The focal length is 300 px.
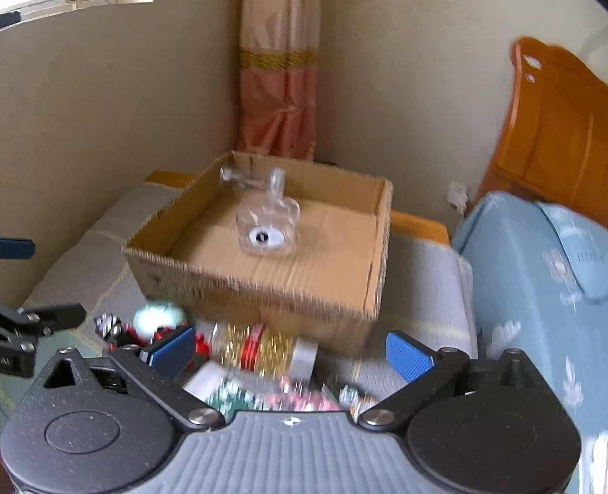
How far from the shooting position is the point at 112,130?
43.5cm

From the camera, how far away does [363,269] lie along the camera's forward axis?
35.2 centimetres

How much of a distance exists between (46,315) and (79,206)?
391 mm

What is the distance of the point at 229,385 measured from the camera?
20.9 centimetres

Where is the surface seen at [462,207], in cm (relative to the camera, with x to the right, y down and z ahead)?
(66.2, -17.0, 110.5)

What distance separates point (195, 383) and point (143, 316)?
107 millimetres

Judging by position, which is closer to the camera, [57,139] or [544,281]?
[57,139]

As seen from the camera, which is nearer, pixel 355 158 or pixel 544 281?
pixel 544 281

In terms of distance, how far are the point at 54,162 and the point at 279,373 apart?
0.454m

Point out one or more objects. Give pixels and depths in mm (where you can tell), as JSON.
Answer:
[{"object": "clear square container", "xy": [268, 228]}, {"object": "open cardboard box", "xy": [262, 291], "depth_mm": 238}, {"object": "cap", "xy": [254, 180], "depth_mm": 452}]

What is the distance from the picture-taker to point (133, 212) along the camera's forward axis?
0.417 meters

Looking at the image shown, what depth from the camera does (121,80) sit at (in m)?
0.408

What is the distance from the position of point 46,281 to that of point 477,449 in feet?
1.542

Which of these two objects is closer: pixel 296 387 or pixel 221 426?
pixel 221 426

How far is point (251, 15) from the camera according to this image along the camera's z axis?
61.8cm

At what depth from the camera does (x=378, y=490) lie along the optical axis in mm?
35

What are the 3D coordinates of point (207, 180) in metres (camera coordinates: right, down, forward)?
(-0.134, -0.094, 0.394)

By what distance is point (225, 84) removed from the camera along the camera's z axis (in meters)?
0.774
